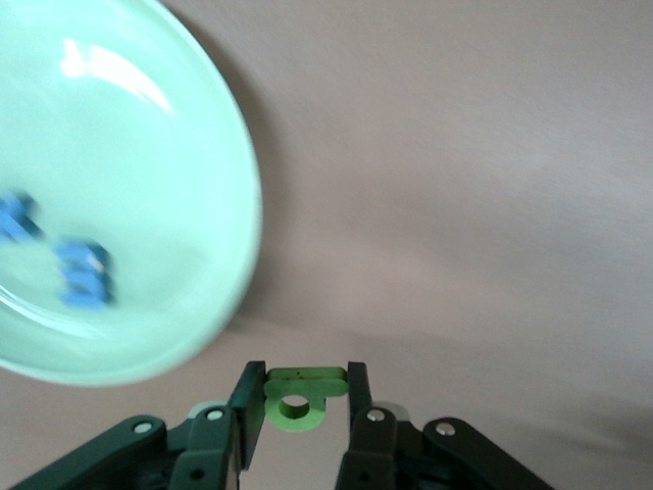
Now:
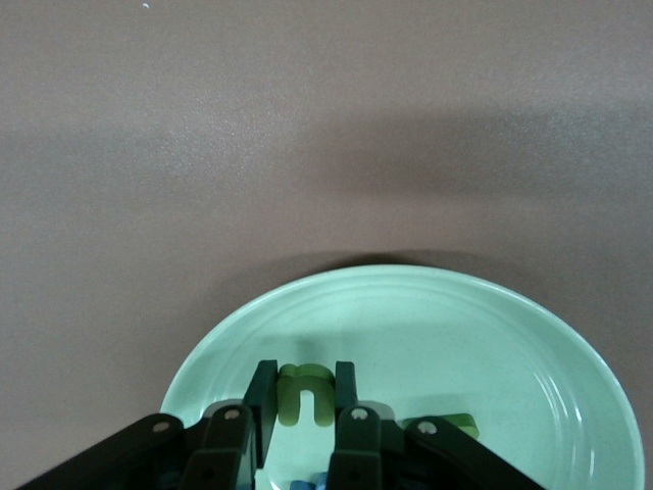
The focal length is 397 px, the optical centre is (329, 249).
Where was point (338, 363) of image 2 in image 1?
on the gripper
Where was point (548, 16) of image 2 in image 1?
out of view
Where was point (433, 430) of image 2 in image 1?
on the gripper
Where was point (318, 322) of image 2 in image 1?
[32, 30]
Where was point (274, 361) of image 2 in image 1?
on the gripper
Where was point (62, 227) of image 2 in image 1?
out of view
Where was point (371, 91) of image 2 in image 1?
out of view
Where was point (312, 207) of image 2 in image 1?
out of view
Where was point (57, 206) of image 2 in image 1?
out of view
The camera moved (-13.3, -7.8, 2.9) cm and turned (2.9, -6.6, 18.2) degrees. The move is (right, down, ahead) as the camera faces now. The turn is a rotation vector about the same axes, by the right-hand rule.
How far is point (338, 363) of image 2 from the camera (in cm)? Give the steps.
In image 1: it moves with the camera, so can't triangulate
Depth ≈ 15.7 cm
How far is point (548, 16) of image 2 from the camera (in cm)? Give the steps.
In image 1: out of view, so can't triangulate
Depth ≈ 14.0 cm
